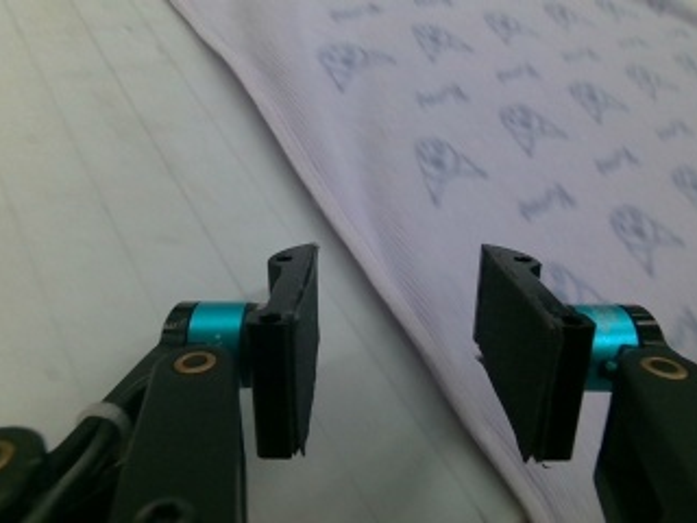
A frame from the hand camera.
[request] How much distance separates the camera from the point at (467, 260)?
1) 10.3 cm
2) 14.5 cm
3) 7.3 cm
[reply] 2
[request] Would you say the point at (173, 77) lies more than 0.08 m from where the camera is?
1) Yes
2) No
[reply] 1
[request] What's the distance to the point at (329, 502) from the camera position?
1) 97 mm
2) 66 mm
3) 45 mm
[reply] 1
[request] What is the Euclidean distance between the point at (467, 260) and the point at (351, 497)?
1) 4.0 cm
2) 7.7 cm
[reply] 2
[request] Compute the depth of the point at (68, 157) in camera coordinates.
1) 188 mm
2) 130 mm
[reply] 2
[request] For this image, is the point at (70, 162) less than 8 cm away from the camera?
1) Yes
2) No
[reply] 2
